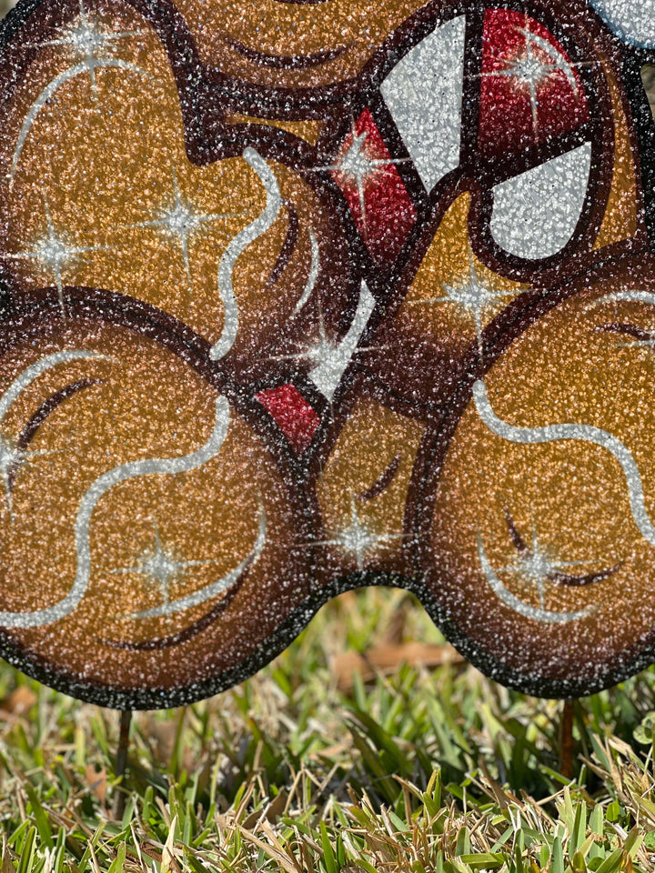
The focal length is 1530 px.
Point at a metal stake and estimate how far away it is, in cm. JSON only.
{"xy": [122, 763], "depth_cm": 76.5}
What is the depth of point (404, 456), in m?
0.73
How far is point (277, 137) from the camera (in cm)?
70.8
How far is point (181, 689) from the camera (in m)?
0.74
